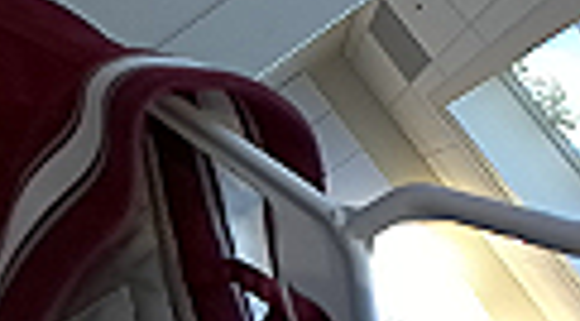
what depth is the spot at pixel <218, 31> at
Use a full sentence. Seen from the camera, the spot at pixel <218, 31> lies at a depth of 51.8 cm.
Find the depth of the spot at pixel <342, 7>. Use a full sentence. The distance from the camera to the spot at pixel <342, 7> is 52.9 cm.
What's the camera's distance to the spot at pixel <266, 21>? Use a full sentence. The z-distance from the camera to the spot at pixel <266, 21> is 52.4 cm.
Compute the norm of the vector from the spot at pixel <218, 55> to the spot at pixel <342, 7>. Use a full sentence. The estimated distance from the spot at pixel <342, 7> to the spot at pixel <218, 55> is 16.2 cm.
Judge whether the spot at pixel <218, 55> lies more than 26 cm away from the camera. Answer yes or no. yes
